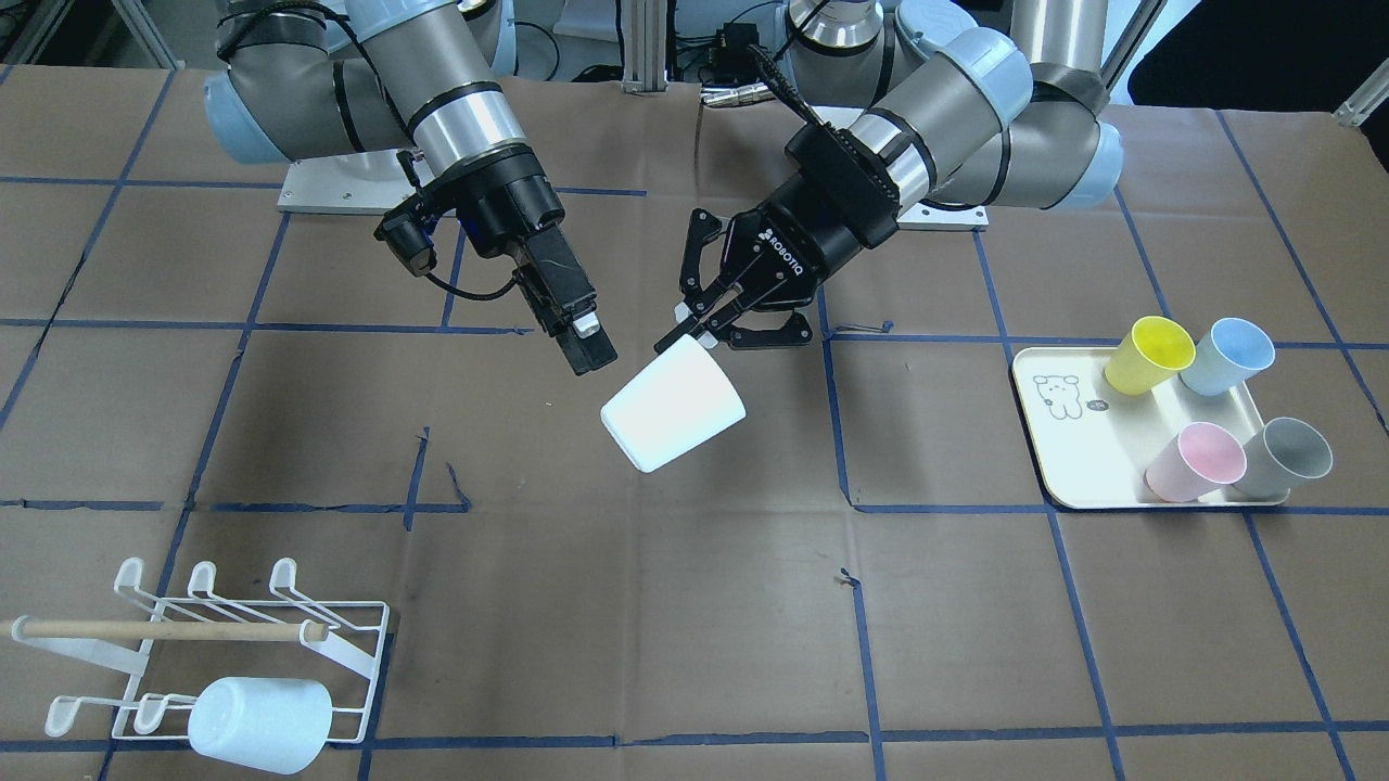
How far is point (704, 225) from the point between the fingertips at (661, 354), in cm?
9.8
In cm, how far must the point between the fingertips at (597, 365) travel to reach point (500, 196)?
14.3
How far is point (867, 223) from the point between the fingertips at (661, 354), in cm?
17.1
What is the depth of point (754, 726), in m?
0.745
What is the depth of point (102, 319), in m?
0.945
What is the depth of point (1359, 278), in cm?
108.8
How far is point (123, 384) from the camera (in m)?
0.903
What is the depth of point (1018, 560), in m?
0.843
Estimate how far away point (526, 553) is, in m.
0.824
